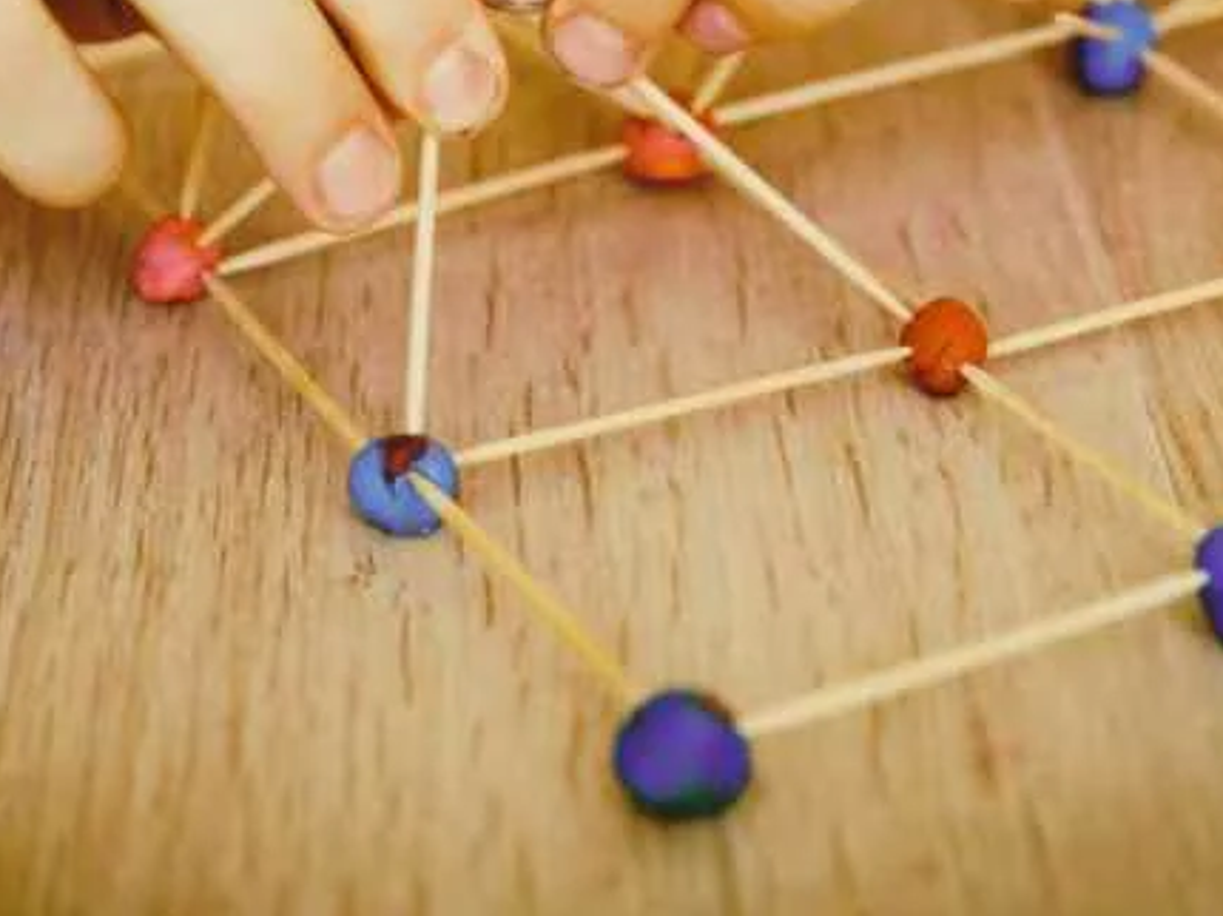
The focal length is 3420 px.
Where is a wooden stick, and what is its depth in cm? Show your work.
Pixel: (968, 658)
Edge pixels: (740, 726), (1201, 578)
Size in the image = √((1201 − 740)² + (726 − 578)²) = 484 px
Physical size ≈ 4.7 cm
Depth = focal length × physical size ÷ size in the image = 3420 × 4.7 ÷ 484 = 33.2 cm
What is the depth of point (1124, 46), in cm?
40.8
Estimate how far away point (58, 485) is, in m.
0.359
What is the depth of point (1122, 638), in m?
0.337
